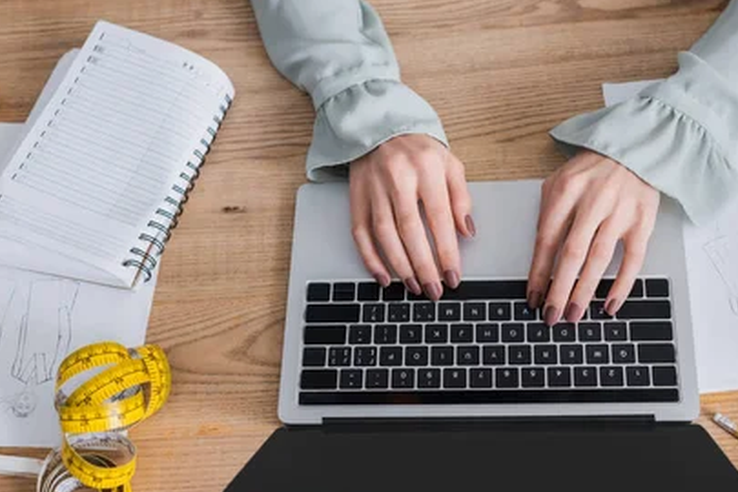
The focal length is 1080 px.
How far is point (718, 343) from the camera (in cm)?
79.2
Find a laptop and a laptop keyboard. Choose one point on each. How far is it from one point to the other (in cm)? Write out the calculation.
Laptop: at (481, 389), depth ≈ 77.4 cm
Laptop keyboard: at (485, 347), depth ≈ 78.5 cm
Offset in the image plane ≈ 3.0 cm
Depth offset = 78.5 - 77.4 = 1.1 cm
Total distance = √(offset in the image plane² + depth offset²) = √(3.0² + 1.1²) = 3.2 cm
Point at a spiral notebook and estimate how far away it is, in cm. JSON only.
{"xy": [104, 164], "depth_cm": 86.4}
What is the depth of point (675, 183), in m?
0.824
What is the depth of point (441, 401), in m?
0.773
